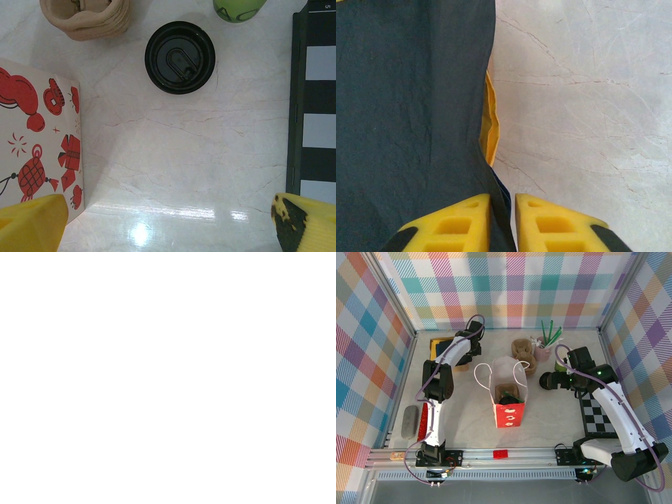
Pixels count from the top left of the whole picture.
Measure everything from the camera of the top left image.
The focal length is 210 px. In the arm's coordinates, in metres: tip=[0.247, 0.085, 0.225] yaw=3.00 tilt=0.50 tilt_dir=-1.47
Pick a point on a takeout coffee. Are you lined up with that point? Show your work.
Takeout coffee: at (180, 56)
Going straight down, the gripper lands at: (187, 154)
Offset right in the picture ≈ -0.005 m
Offset up in the picture ≈ 0.136 m
Picture right, in the arm's axes = (cos(yaw), sin(yaw)) = (cos(3.00), sin(3.00)) = (-0.990, 0.141)
Picture up, in the arm's axes = (-sin(yaw), cos(yaw)) = (-0.141, -0.990)
Move = offset right * picture right + offset up * picture up = -0.005 * (-0.990, 0.141) + 0.136 * (-0.141, -0.990) = (-0.014, -0.135) m
Goal = tip + move = (0.247, 0.085) + (-0.014, -0.135) = (0.233, -0.050) m
Distance to move = sqrt((-0.014)^2 + (-0.135)^2) = 0.136 m
Lined up (within 0.02 m)? 0.136 >= 0.02, so no
